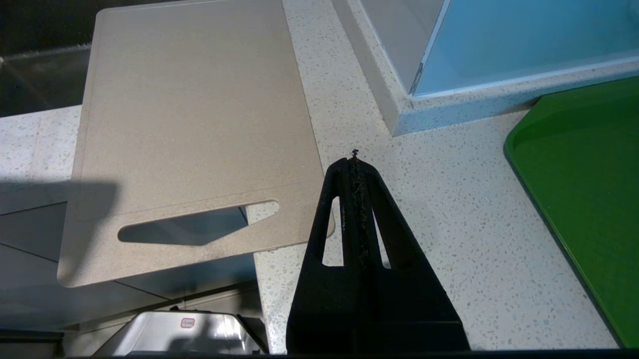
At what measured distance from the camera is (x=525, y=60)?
32.5 cm

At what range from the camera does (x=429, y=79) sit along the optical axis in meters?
0.310

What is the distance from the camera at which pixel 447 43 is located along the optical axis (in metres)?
0.273

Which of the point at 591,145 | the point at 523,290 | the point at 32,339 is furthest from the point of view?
the point at 32,339

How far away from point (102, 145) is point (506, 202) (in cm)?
41.7

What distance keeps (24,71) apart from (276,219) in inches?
28.63

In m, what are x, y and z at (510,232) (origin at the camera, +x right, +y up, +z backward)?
(0.185, -0.050, -0.309)

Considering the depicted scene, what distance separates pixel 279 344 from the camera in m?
0.263

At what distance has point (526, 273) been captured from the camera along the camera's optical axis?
290mm

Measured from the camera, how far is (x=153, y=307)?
0.984 metres

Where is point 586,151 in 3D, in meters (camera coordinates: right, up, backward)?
(0.305, 0.034, -0.362)

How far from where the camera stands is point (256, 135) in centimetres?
33.2

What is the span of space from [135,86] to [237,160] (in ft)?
0.521

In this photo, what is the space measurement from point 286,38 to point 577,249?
0.382 m

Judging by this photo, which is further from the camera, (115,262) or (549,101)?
(549,101)

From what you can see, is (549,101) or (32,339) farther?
(32,339)

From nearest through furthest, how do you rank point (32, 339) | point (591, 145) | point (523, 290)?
point (523, 290)
point (591, 145)
point (32, 339)

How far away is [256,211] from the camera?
30.4cm

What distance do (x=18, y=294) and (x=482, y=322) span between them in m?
0.806

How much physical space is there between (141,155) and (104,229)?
0.255 feet

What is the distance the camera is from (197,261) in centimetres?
28.5

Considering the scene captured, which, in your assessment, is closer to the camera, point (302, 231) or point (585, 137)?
point (302, 231)

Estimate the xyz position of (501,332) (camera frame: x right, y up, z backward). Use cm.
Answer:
(15.2, -12.7, -26.6)
